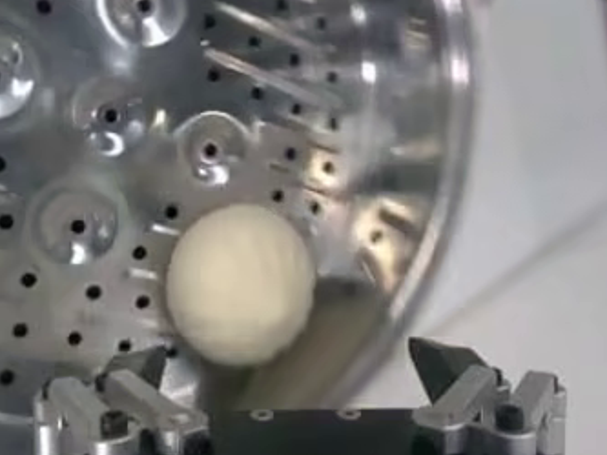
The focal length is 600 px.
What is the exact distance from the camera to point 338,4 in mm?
305

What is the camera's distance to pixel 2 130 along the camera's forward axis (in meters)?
0.24

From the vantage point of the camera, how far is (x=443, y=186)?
0.29 metres

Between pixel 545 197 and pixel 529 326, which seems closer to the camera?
pixel 529 326

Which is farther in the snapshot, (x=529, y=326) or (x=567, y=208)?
(x=567, y=208)

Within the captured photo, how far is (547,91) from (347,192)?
0.39 metres

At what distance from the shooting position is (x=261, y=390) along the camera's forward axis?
0.955 feet

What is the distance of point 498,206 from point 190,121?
0.41 meters

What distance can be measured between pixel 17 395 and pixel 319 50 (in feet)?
0.73

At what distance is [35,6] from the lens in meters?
0.24

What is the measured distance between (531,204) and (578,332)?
143 mm

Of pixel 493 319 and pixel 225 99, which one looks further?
pixel 493 319

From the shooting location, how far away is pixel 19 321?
0.864 feet

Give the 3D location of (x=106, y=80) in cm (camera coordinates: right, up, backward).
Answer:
(-8.8, 6.5, -26.0)

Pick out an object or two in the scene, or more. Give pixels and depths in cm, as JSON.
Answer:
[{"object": "bun", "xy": [241, 281], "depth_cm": 27.3}]

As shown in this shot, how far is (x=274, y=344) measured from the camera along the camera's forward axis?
0.28 m

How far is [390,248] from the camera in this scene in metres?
0.30

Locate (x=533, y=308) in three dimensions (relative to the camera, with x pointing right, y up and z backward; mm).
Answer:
(219, -77, -591)
